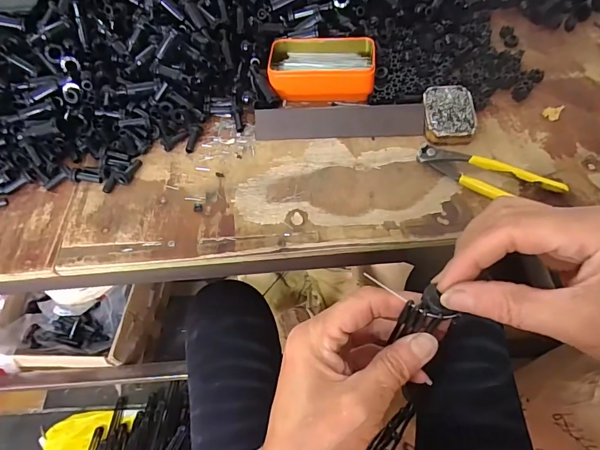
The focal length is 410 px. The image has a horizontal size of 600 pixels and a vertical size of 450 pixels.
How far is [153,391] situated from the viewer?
107.5cm

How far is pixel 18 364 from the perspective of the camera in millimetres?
948

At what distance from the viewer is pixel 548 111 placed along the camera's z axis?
1.701 feet

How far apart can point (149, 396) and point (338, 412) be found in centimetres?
100.2

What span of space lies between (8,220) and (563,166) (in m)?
0.666

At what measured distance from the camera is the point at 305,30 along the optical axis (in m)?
0.574

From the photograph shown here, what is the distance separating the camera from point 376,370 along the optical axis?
0.224m

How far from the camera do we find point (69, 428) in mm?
1032

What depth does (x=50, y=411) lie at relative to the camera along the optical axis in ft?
3.520

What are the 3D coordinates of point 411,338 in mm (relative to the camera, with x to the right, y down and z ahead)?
(64, 65, 230)

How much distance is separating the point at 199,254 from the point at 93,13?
1.292 ft

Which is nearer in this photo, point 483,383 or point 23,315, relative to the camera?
point 483,383

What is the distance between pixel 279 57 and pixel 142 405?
942 millimetres

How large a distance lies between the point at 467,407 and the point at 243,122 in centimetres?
43.9

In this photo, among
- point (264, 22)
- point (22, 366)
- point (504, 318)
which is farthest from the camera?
point (22, 366)

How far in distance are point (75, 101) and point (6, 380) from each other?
785 millimetres

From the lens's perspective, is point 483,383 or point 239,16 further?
point 239,16

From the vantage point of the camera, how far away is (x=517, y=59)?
1.825 feet

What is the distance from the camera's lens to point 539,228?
0.192m

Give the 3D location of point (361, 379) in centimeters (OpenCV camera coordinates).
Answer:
(3.3, 8.4, 22.0)

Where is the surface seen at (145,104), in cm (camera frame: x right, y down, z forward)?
(-20.7, -16.0, 55.1)

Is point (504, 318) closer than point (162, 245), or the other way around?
point (504, 318)

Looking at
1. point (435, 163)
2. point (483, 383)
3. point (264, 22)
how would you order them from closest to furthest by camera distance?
point (483, 383) < point (435, 163) < point (264, 22)
